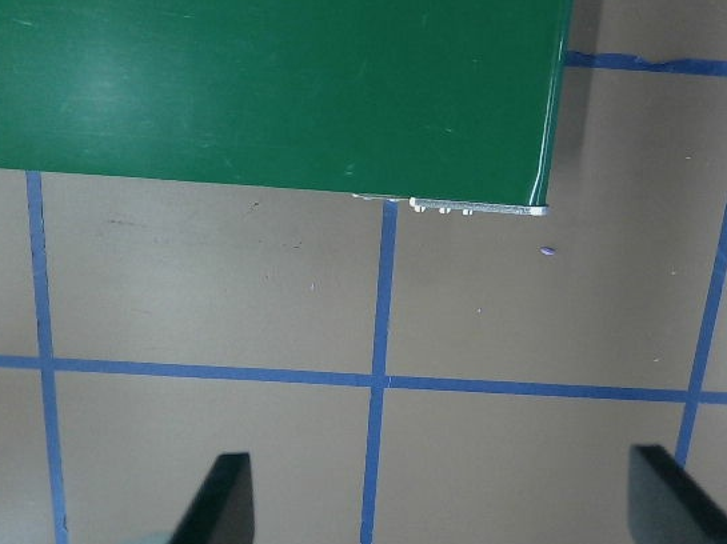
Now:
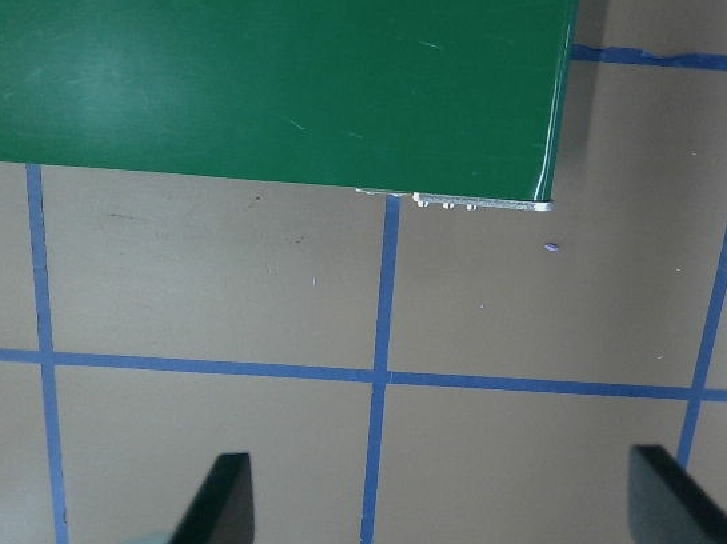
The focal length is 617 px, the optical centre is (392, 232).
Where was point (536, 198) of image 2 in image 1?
[532, 202]
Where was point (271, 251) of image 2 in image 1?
[269, 256]
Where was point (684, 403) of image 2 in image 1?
[682, 405]
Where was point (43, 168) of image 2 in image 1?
[42, 175]
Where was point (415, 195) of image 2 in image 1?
[412, 200]
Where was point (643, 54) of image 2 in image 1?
[637, 59]
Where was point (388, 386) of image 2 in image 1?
[387, 390]
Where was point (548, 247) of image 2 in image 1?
[544, 251]
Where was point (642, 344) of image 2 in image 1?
[638, 347]
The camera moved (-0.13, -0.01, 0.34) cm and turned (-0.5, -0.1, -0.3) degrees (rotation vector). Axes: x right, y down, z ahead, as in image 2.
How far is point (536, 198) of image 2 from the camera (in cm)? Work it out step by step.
Same point in image 1: (532, 202)
Lens distortion: small
Without the rotation = (532, 202) rotated by (0.5, 0.1, 0.3) degrees = (533, 197)
Parallax in x = 533 - 536 = -3 px, too small to triangulate
Estimated depth ≈ 35.0 cm
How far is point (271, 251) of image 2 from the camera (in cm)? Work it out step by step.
Same point in image 1: (269, 256)
Lens distortion: small
Without the rotation = (269, 256) rotated by (0.5, 0.1, 0.3) degrees = (270, 250)
Parallax in x = 270 - 271 = -1 px, too small to triangulate
Estimated depth ≈ 43.1 cm
